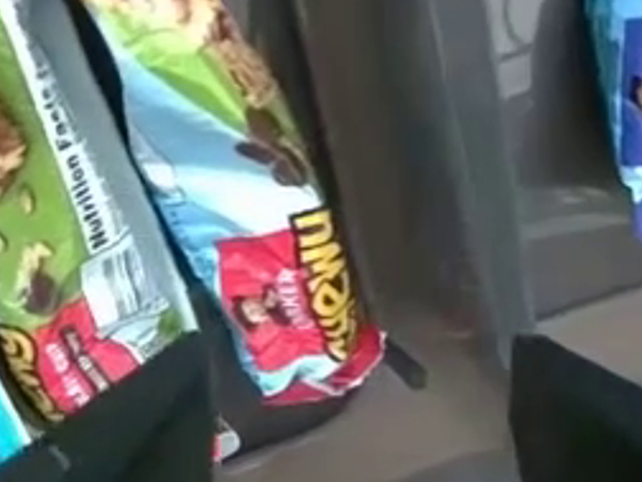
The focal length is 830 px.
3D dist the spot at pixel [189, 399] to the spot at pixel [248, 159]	6.8 cm.
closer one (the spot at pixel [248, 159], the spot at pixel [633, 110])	The spot at pixel [248, 159].
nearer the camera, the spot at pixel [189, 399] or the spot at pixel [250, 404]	The spot at pixel [189, 399].
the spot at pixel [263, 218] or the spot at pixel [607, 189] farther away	The spot at pixel [607, 189].
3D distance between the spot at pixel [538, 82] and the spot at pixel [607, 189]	3.3 cm.
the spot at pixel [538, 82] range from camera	18.8 cm.
